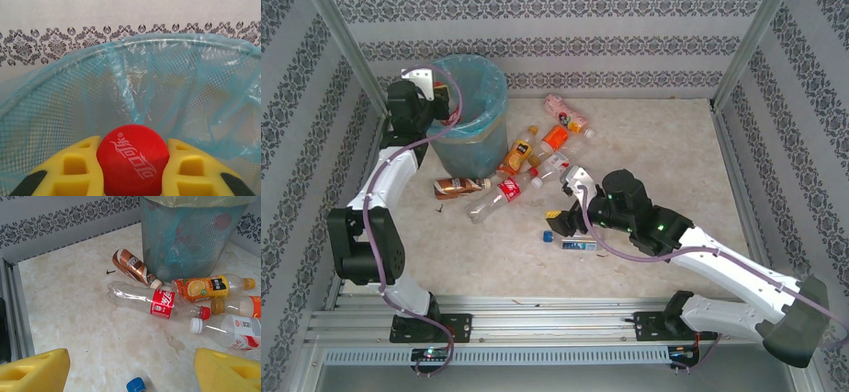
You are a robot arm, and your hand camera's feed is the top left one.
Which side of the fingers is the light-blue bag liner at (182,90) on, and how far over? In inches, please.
For the light-blue bag liner at (182,90): 2.1 in to the right.
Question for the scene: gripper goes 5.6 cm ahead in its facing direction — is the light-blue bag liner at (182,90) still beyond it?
Yes
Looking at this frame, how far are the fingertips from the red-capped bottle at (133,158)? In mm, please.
It measures 22 mm.
